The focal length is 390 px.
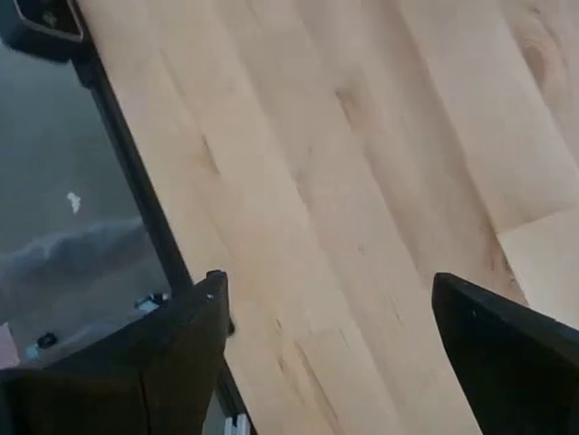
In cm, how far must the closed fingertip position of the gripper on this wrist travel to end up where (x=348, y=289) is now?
13.2

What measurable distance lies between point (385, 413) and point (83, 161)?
1.17 m

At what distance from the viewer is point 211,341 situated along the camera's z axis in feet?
0.29

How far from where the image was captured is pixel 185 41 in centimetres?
26.8

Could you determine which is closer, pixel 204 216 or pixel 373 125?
pixel 373 125

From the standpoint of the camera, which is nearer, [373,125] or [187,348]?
[187,348]

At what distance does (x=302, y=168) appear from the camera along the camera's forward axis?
242mm

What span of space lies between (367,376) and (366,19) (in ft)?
0.69

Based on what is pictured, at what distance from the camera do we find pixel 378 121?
0.22 m

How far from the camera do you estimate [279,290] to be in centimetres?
25.6

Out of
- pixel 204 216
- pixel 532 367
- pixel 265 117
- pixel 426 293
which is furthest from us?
pixel 204 216

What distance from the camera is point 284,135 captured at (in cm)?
24.4

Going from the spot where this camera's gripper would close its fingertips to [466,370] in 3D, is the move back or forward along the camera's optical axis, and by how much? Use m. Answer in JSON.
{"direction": "back", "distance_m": 0.021}

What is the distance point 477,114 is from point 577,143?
48mm

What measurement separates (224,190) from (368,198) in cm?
9.8

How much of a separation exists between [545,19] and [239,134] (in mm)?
178

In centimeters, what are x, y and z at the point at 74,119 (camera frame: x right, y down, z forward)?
(-63.1, -28.8, 115.8)

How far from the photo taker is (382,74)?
0.22 m

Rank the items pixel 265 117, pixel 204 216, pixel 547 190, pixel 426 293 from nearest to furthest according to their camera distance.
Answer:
pixel 547 190, pixel 426 293, pixel 265 117, pixel 204 216

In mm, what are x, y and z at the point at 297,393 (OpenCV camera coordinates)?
(5, 116, 257)

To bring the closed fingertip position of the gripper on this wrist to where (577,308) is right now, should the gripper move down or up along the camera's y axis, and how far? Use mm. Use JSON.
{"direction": "down", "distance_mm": 26}

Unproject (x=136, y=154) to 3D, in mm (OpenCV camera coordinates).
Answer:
(-113, -47, 294)

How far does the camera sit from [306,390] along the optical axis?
0.833ft

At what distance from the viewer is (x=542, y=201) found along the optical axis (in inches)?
7.55

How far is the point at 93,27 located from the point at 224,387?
285mm

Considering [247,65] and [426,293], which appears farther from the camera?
[247,65]

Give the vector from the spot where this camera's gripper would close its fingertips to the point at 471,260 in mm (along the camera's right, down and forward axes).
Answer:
(85, 4, 99)
